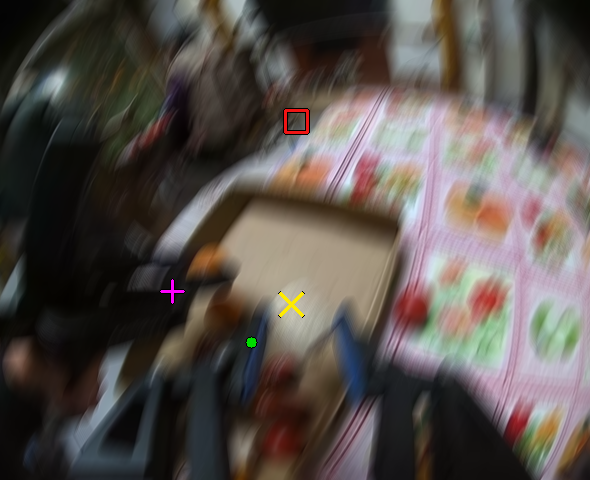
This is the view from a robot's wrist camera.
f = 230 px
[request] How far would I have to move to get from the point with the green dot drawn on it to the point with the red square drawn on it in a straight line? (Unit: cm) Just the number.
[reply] 237.9
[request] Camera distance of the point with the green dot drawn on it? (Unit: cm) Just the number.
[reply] 8.7
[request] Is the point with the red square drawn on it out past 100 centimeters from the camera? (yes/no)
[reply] yes
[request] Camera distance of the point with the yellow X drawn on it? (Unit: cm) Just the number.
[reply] 11.3
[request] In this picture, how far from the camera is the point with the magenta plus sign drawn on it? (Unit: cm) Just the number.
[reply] 11.5
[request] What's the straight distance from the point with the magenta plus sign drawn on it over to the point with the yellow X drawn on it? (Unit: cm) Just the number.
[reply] 7.0
